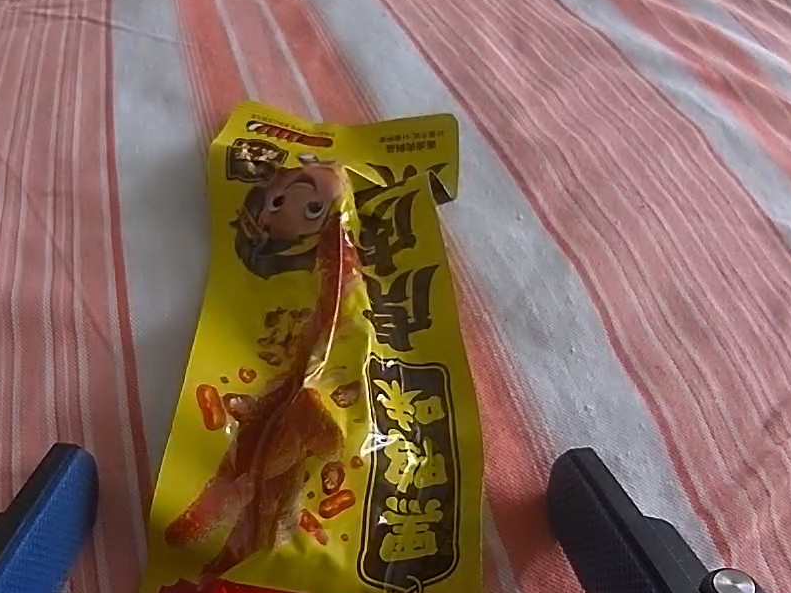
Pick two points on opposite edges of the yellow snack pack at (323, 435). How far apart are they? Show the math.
True size ≈ 6.0 cm
Opposite edges: (172, 427), (480, 445)
Size in the image = √((480 − 172)² + (445 − 427)²) = 309 px
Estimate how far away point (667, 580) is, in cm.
6.7
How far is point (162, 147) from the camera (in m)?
0.174
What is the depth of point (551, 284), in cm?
14.2
